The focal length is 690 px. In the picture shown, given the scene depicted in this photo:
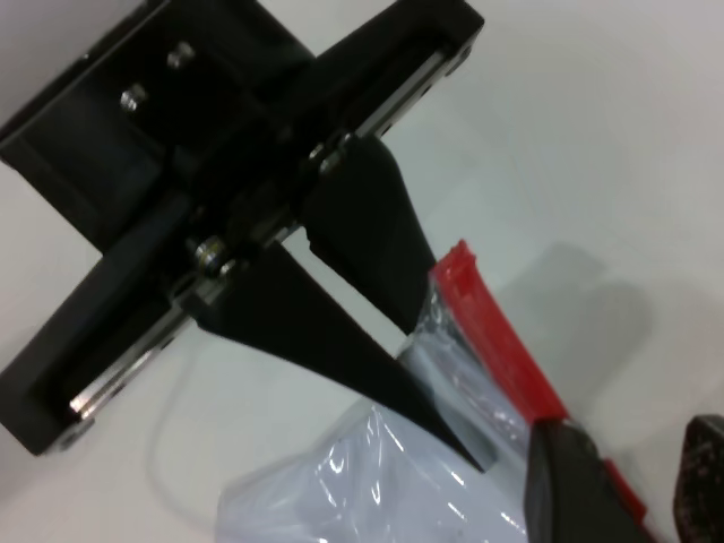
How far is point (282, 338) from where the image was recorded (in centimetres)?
13.8

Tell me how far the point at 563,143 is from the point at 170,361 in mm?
216

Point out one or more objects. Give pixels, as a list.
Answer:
- red zipper (488, 327)

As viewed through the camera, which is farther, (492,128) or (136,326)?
(492,128)

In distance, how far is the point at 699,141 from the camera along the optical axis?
0.916 ft

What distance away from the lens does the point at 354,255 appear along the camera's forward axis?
0.486 ft

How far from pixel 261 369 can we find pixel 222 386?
2.1 cm

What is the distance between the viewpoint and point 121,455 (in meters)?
0.327

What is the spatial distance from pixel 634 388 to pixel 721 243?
0.064 meters

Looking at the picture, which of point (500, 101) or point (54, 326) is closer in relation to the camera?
point (54, 326)

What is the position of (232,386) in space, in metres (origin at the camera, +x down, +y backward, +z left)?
(0.050, -0.319, 0.057)

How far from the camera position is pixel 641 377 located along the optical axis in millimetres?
239

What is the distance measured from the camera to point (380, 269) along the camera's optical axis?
0.149 meters

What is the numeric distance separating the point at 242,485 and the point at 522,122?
20.8 centimetres

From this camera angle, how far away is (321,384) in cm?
29.8

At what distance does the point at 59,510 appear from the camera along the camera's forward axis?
12.84 inches

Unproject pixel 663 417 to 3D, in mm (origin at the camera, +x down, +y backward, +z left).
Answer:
(46, -228, -101)
